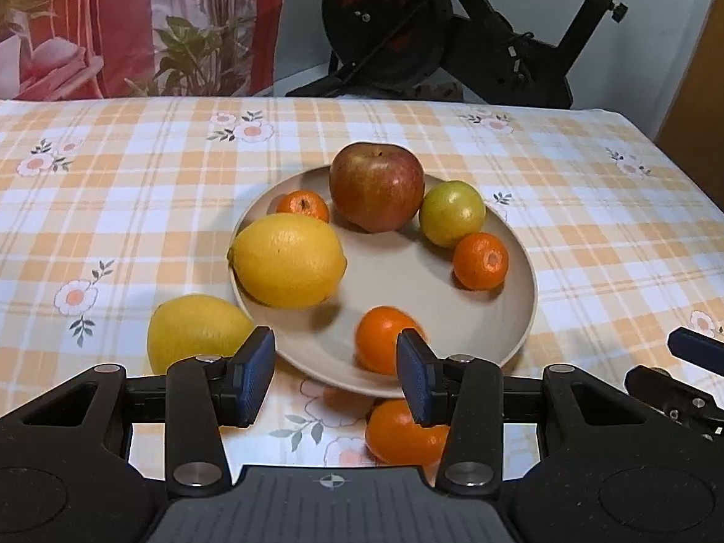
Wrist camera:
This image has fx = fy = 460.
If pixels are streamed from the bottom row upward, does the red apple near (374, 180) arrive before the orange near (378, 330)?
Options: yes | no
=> no
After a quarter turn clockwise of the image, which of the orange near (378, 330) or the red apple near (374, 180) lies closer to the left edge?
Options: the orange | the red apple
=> the orange
